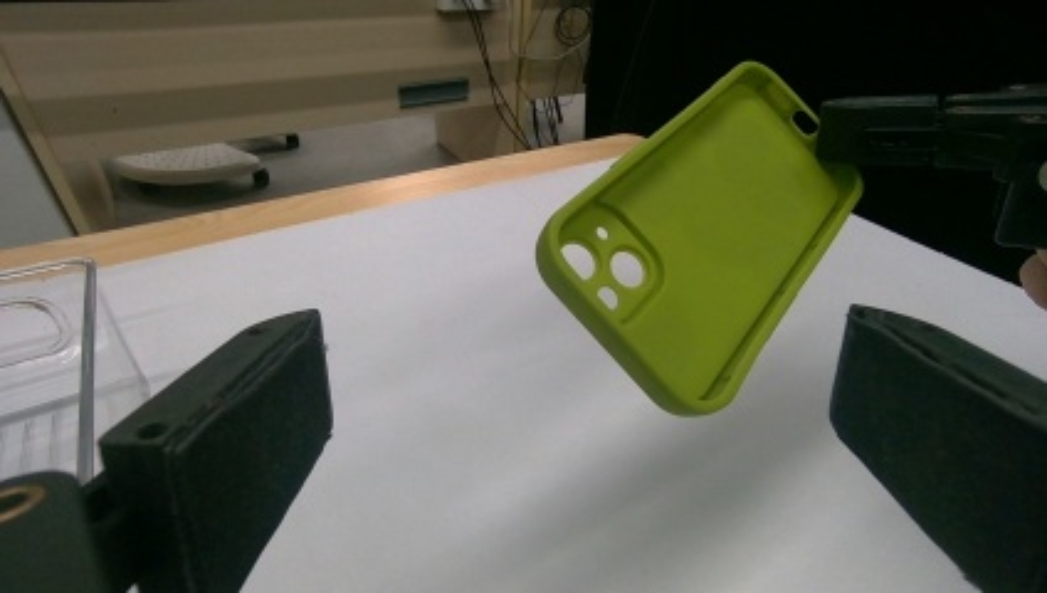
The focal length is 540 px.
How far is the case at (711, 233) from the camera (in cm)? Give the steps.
Actual size: about 7.5 cm
Opposite edges: (634, 149), (784, 313)
Apparent size = sqrt((784 - 634)^2 + (313 - 149)^2) = 222 px
Depth = focal length * actual size / apparent size = 540 * 7.5 / 222 = 18.2 cm
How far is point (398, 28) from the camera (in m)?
1.35
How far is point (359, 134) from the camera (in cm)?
217.0
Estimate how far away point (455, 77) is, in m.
1.50
